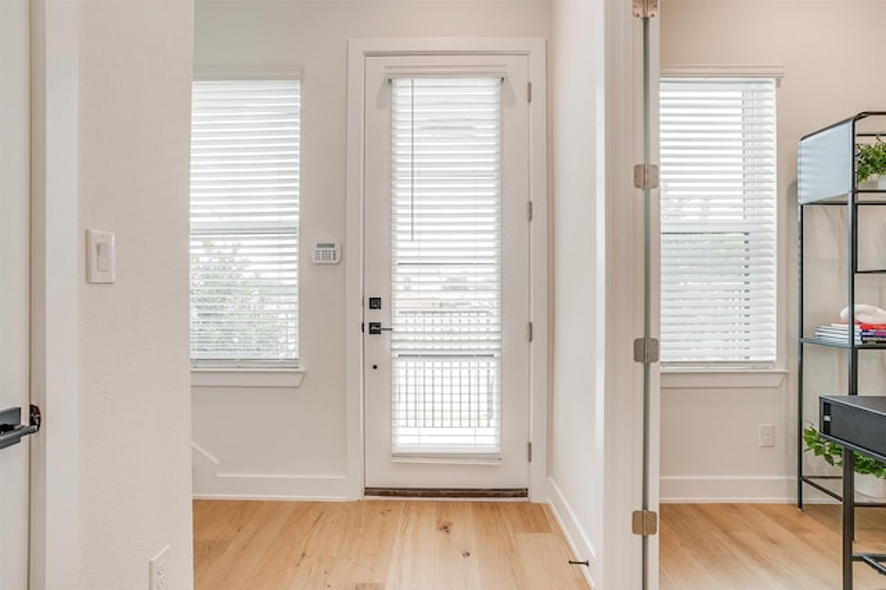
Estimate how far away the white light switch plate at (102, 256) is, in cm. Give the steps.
Edge pixels: (100, 230), (100, 284)
Physical size: about 12.8 cm
Size in the image = 284 - 230 = 54 px
Focal length: about 470 px
Depth = focal length * physical size / size in the image = 470 * 12.8 / 54 = 111.4 cm
